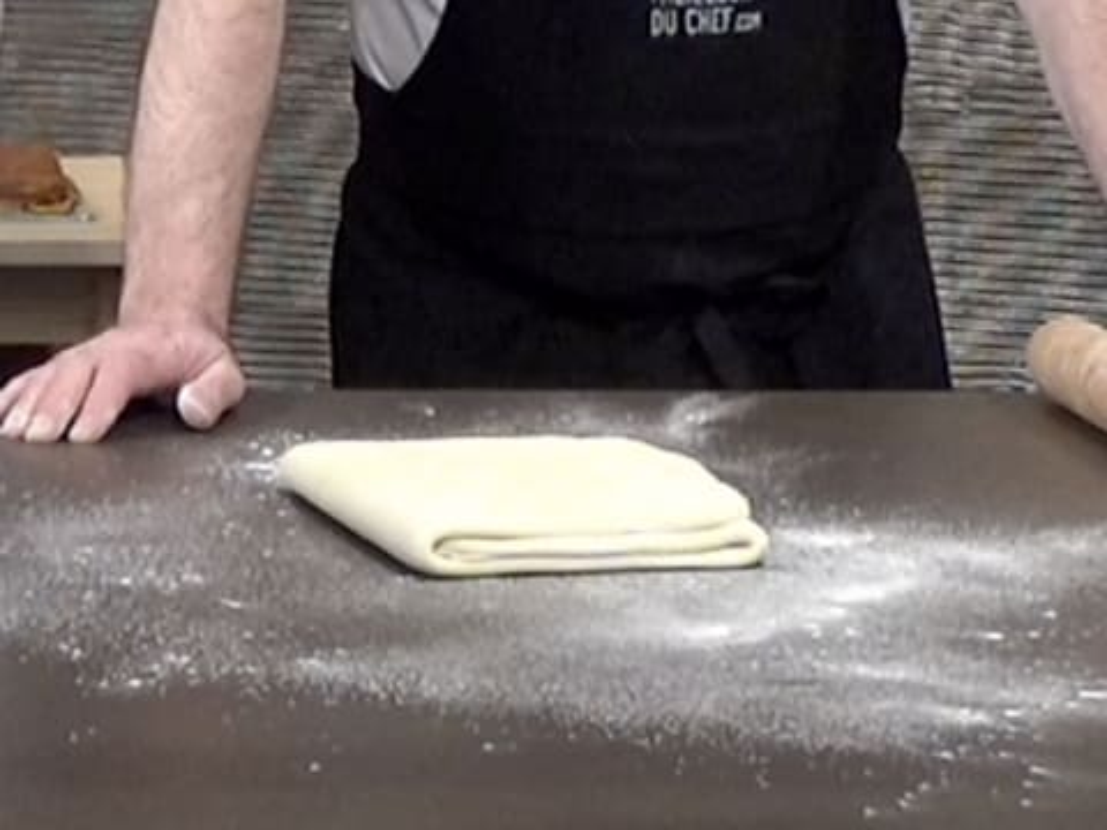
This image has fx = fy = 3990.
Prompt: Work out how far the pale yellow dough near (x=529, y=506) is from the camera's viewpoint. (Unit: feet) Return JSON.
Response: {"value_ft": 7.2}

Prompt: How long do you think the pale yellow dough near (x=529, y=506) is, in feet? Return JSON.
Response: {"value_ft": 0.9}

